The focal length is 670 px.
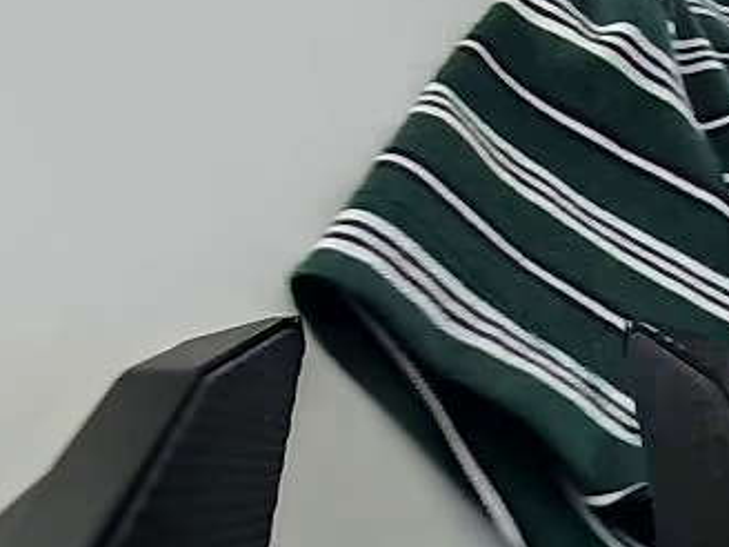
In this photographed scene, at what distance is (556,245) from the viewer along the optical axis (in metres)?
0.128

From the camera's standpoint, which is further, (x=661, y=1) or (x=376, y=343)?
(x=661, y=1)

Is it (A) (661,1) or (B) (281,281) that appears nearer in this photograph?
(B) (281,281)

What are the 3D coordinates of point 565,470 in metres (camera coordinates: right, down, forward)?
(0.034, 0.033, 0.108)

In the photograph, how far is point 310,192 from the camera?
4.75 inches

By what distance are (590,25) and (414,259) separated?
77mm

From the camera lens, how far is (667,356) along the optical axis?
0.075 metres

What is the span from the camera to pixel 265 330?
0.091 m

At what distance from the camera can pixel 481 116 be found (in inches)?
5.40

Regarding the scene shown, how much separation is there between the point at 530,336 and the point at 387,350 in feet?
0.085

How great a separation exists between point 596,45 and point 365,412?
0.324ft

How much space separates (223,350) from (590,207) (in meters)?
0.085

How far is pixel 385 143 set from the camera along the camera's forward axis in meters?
0.131

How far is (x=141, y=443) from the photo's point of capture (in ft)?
0.216

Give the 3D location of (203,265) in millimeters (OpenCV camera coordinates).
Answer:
(-24, -1, 110)

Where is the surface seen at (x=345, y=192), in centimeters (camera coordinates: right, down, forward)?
(-0.3, -1.4, 12.3)

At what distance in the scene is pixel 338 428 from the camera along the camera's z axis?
0.106 meters

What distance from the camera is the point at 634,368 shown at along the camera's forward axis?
85 millimetres

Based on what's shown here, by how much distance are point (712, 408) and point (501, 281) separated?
0.199 feet

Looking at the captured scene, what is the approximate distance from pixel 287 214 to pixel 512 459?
0.056m
